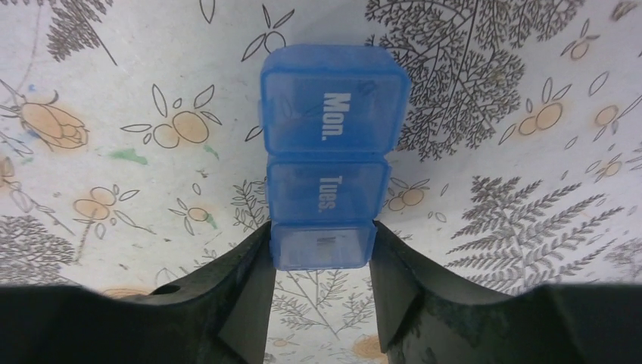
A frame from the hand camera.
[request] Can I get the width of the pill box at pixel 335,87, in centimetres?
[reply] about 4.1 cm
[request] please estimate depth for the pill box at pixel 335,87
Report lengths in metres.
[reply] about 0.087 m
